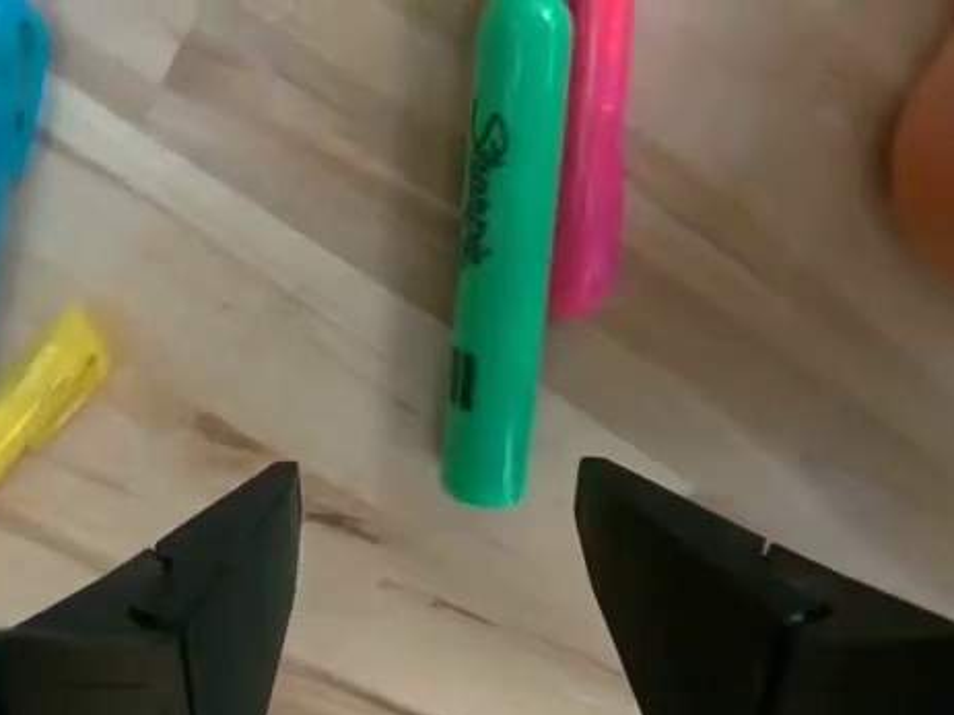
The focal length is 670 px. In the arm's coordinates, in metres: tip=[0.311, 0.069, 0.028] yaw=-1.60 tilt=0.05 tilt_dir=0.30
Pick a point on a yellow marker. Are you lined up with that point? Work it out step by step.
Yellow marker: at (33, 402)
Going straight down, the gripper lands at: (436, 420)
Gap right in the picture ~ -0.082 m
Gap up in the picture ~ 0.004 m
Picture right, in the arm's axes = (cos(yaw), sin(yaw)) = (cos(-1.60), sin(-1.60)) = (-0.029, -1.000)
Picture up, in the arm's axes = (-sin(yaw), cos(yaw)) = (1.000, -0.029)
Move = gap right * picture right + gap up * picture up = -0.082 * (-0.029, -1.000) + 0.004 * (1.000, -0.029) = (0.006, 0.082) m
Goal = tip + move = (0.311, 0.069) + (0.006, 0.082) = (0.317, 0.151) m
Length of the move = sqrt(0.006**2 + 0.082**2) = 0.082 m
Lined up (within 0.02 m)? 0.082 >= 0.02, so no
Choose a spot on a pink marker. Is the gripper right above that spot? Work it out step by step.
Pink marker: at (588, 235)
Going straight down, the gripper lands at: (436, 420)
Gap right in the picture ~ 0.028 m
Gap up in the picture ~ 0.037 m
Picture right, in the arm's axes = (cos(yaw), sin(yaw)) = (cos(-1.60), sin(-1.60)) = (-0.029, -1.000)
Picture up, in the arm's axes = (-sin(yaw), cos(yaw)) = (1.000, -0.029)
Move = gap right * picture right + gap up * picture up = 0.028 * (-0.029, -1.000) + 0.037 * (1.000, -0.029) = (0.036, -0.029) m
Goal = tip + move = (0.311, 0.069) + (0.036, -0.029) = (0.347, 0.040) m
Length of the move = sqrt(0.036**2 + (-0.029)**2) = 0.046 m
Lined up (within 0.02 m)? 0.046 >= 0.02, so no
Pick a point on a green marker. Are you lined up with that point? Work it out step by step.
Green marker: at (524, 50)
Going straight down, the gripper lands at: (436, 420)
Gap right in the picture ~ 0.012 m
Gap up in the picture ~ 0.068 m
Picture right, in the arm's axes = (cos(yaw), sin(yaw)) = (cos(-1.60), sin(-1.60)) = (-0.029, -1.000)
Picture up, in the arm's axes = (-sin(yaw), cos(yaw)) = (1.000, -0.029)
Move = gap right * picture right + gap up * picture up = 0.012 * (-0.029, -1.000) + 0.068 * (1.000, -0.029) = (0.068, -0.014) m
Goal = tip + move = (0.311, 0.069) + (0.068, -0.014) = (0.379, 0.055) m
Length of the move = sqrt(0.068**2 + (-0.014)**2) = 0.069 m
Lined up (within 0.02 m)? 0.069 >= 0.02, so no
